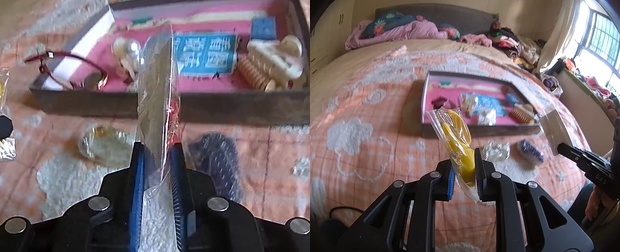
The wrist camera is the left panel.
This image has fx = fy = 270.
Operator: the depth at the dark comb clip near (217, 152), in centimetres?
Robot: 19.3 centimetres.
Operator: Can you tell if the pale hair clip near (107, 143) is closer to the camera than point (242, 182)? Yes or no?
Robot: No
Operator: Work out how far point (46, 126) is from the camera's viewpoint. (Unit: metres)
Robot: Roughly 0.300 metres from the viewpoint.
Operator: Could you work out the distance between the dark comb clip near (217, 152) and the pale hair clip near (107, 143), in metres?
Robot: Estimated: 0.095 metres.
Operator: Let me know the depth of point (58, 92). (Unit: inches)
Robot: Its depth is about 10.8 inches.
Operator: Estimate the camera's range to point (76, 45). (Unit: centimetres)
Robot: Its depth is about 36.4 centimetres.
